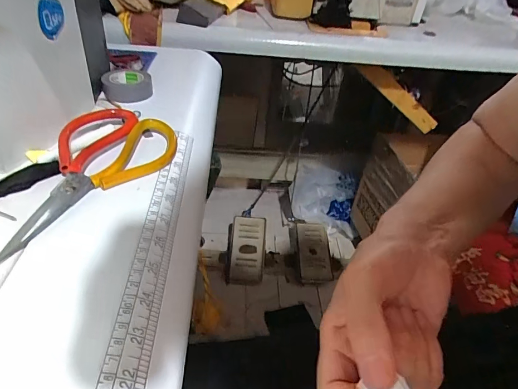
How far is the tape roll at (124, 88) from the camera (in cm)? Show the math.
Edge pixels: (102, 86), (152, 86)
True size ≈ 6.2 cm
Size in pixels = 152 - 102 = 50 px
Focal length ≈ 380 px
Depth = focal length · true size / size in pixels = 380 · 6.2 / 50 = 47.1 cm
